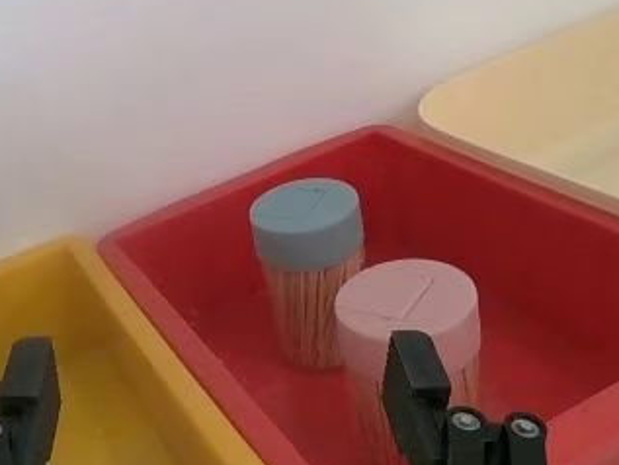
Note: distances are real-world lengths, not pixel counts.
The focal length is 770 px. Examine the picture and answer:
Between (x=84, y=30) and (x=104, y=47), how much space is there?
13 mm

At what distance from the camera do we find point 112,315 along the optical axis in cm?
34.6

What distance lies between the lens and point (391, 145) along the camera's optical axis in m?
0.46

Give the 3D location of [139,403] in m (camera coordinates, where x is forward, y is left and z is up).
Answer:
(0.387, 0.088, -0.089)

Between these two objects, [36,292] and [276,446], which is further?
[36,292]

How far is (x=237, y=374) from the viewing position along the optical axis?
0.39 m

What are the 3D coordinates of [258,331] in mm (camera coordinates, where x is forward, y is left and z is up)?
(426, 29, -55)

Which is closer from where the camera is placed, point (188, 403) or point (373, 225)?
point (188, 403)

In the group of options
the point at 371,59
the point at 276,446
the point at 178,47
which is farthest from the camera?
the point at 371,59

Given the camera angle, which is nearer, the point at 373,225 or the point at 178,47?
the point at 178,47

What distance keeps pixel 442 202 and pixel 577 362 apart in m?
0.11

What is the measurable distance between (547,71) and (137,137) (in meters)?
0.28

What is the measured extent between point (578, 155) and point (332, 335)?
26.6 centimetres

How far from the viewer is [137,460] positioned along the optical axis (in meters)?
0.35

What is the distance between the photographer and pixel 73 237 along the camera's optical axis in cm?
40.8

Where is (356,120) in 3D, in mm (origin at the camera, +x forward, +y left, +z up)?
(476, -26, 67)

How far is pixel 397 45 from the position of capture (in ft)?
1.55

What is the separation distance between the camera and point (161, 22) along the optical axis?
390 mm

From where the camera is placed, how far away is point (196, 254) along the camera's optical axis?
42.7 centimetres

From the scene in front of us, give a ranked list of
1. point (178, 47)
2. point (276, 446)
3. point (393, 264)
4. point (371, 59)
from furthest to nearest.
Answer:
point (371, 59) > point (178, 47) > point (393, 264) > point (276, 446)

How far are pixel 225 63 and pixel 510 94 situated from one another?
200 millimetres

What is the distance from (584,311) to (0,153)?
28.5 centimetres

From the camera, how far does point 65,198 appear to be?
0.39m
